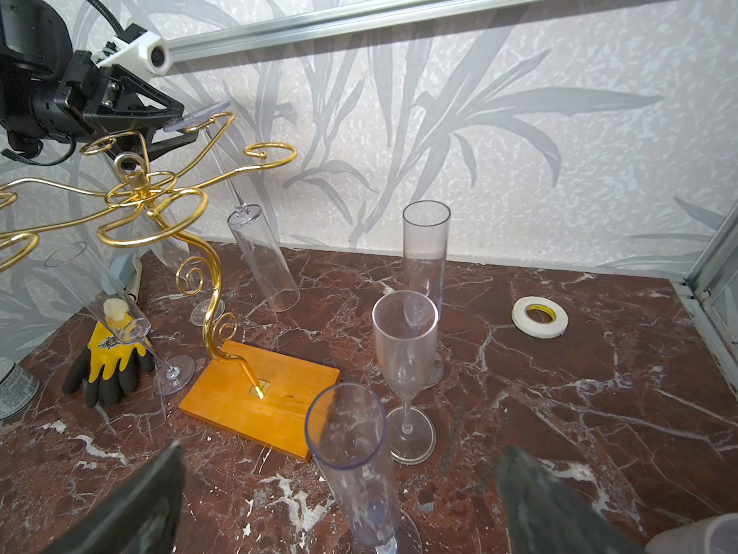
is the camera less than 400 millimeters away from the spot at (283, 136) No
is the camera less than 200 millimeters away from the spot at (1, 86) No
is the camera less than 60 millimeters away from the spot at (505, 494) No
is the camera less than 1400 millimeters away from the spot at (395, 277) Yes
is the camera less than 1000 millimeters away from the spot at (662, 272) Yes
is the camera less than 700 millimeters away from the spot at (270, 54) Yes
